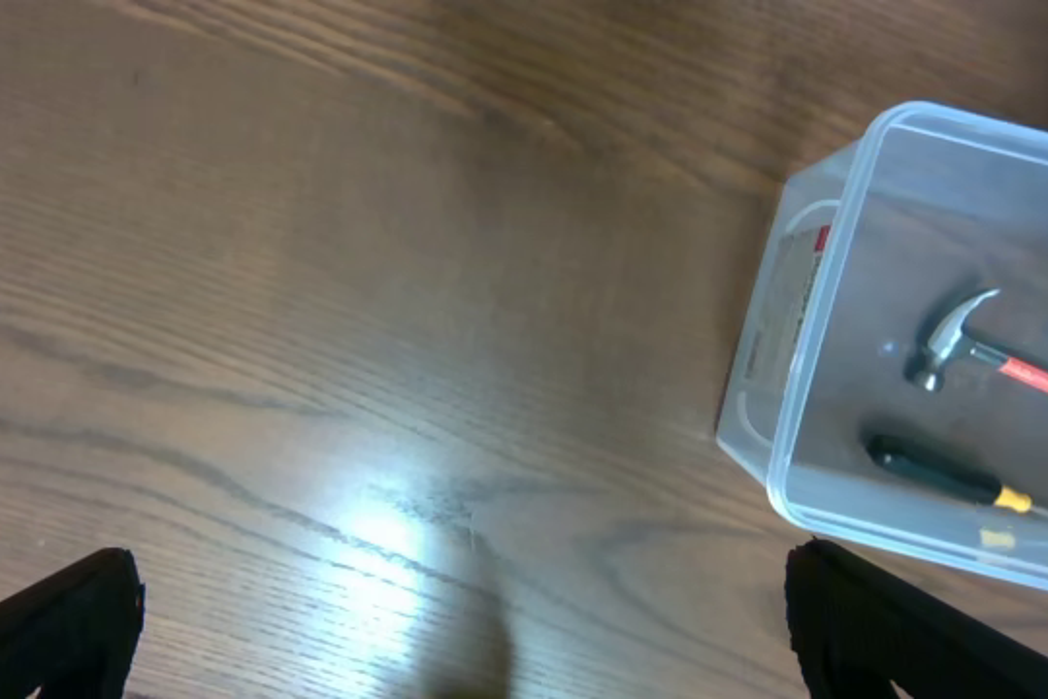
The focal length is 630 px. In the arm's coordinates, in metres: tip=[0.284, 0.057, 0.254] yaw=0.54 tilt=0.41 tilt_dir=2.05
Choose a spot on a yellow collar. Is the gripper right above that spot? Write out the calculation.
Yellow collar: at (1014, 499)
Spot straight below the gripper: (468, 386)
Error right in the image ≈ 0.323 m
Error up in the image ≈ -0.063 m
Image right, in the arm's axes = (cos(yaw), sin(yaw)) = (cos(0.54), sin(0.54)) = (0.858, 0.514)
Image up, in the arm's axes = (-sin(yaw), cos(yaw)) = (-0.514, 0.858)
Move = error right · image right + error up · image up = 0.323 · (0.858, 0.514) + (-0.063) · (-0.514, 0.858) = (0.310, 0.112) m
Goal = tip + move = (0.284, 0.057) + (0.310, 0.112) = (0.594, 0.169) m
Distance to move = √(0.310² + 0.112²) = 0.330 m
Lined up (within 0.02 m)? 0.330 ≥ 0.02, so no
